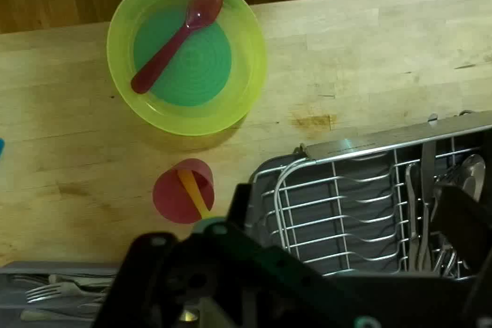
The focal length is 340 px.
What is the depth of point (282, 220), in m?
0.488
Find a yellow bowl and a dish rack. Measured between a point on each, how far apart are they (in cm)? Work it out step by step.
Yellow bowl: pixel (202, 96), depth: about 44.1 cm
Dish rack: pixel (327, 211), depth: about 50.3 cm
Offset in the image plane: about 23.0 cm
Depth offset = 50.3 - 44.1 = 6.2 cm
Straight-line distance = sqrt(offset in the image plane^2 + depth offset^2) = sqrt(23.0^2 + 6.2^2) = 23.8 cm
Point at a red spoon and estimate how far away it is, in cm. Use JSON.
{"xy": [204, 6], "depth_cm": 40.1}
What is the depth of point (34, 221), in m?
0.515
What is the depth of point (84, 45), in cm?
45.4
